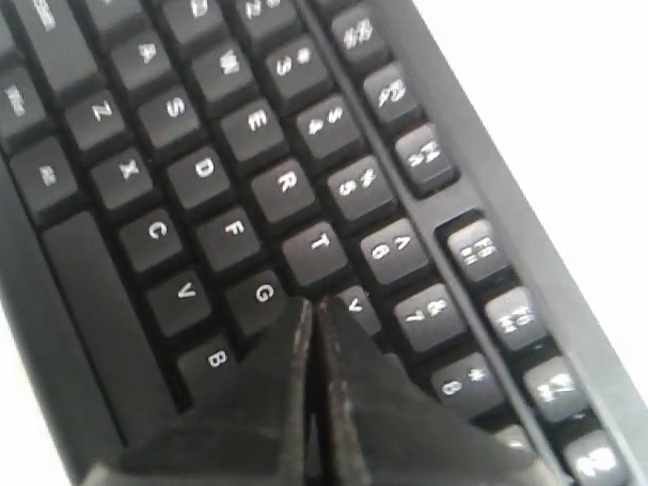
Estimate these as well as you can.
does the tool need to go right to center on the keyboard @ x=193, y=154
Answer yes or no. -> No
How far is the key @ x=46, y=183 from me, looking through this camera? -> 14.9 cm
How far does the hand need to go straight ahead to be even with the keyboard @ x=193, y=154? -> 4.2 cm
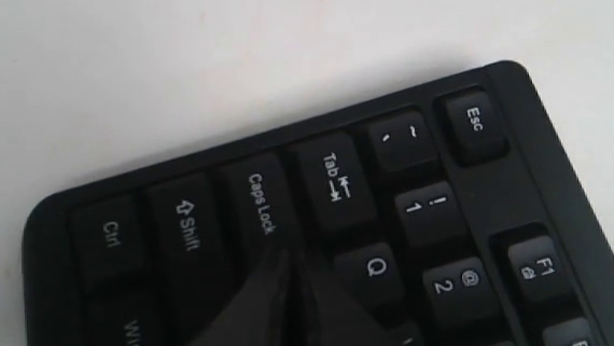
does the tool need to go right to center on the key @ x=106, y=230
Answer yes or no. -> No
How far is the keyboard @ x=436, y=193 from me, looking through this camera? -> 12.9 cm
How far does the hand need to go straight ahead to be even with the key @ x=106, y=230? -> 1.8 cm
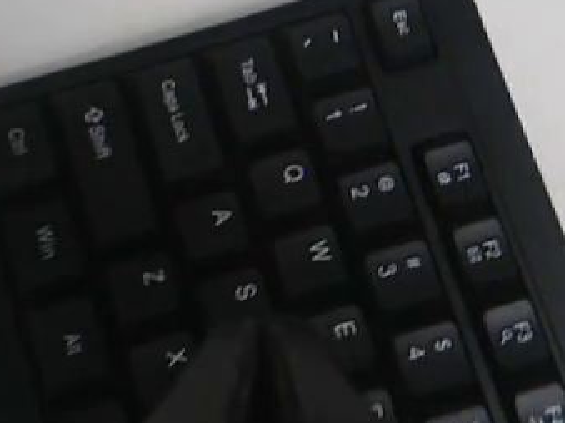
does the tool need to go right to center on the key @ x=90, y=112
Answer yes or no. -> No
How far is the keyboard @ x=317, y=159 from me, looking through this camera? -> 18.9 cm
How far does the hand need to go straight ahead to be even with the key @ x=90, y=112? -> 8.6 cm
